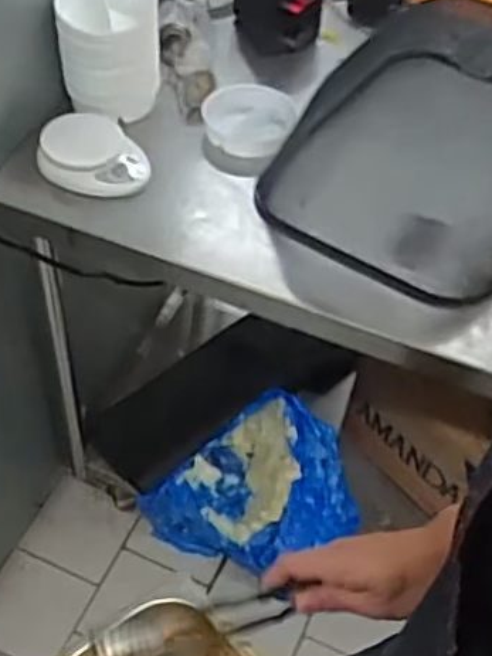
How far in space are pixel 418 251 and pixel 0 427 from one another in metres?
0.755

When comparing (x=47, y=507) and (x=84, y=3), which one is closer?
(x=84, y=3)

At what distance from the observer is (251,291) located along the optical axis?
945 millimetres

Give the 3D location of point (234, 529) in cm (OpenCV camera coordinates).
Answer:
(-2.0, 36.3, 141.8)

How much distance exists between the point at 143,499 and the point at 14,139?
69.5 cm

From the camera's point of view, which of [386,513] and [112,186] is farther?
[386,513]

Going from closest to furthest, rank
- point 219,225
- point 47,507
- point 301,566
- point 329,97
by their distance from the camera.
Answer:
point 301,566 < point 219,225 < point 329,97 < point 47,507

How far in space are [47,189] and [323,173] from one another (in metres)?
0.351

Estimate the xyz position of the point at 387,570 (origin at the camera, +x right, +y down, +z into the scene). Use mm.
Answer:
(104, 178, 582)

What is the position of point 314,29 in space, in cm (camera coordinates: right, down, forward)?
(9.3, -41.9, 121.7)

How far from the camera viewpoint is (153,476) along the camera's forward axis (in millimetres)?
1453

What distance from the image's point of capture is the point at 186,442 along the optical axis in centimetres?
150.5

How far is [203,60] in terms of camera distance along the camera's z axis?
1.194 metres

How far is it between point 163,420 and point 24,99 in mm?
658

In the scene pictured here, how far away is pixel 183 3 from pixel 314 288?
1.793ft

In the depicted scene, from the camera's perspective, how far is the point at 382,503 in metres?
1.474

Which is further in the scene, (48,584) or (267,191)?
(48,584)

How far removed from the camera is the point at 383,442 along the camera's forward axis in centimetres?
145.2

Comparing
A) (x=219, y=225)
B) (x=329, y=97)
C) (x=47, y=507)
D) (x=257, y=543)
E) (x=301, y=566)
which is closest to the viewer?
(x=301, y=566)

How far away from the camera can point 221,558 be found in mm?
1518

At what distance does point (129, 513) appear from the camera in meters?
1.568

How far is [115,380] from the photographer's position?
1827mm

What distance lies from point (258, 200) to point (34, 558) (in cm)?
87.6
